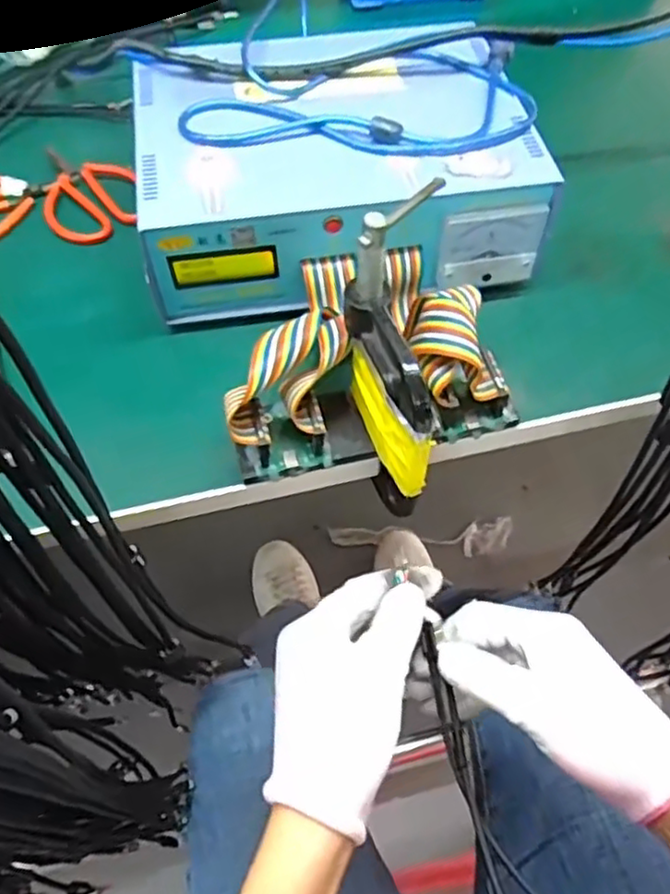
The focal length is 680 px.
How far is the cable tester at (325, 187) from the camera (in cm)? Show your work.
Edge pixels: (137, 229), (562, 176)
Physical size ≈ 29.2 cm
Size in pixels = √((562 - 137)² + (229 - 176)²) = 428 px
Distance = focal length · physical size / size in pixels = 680 · 29.2 / 428 = 46.4 cm
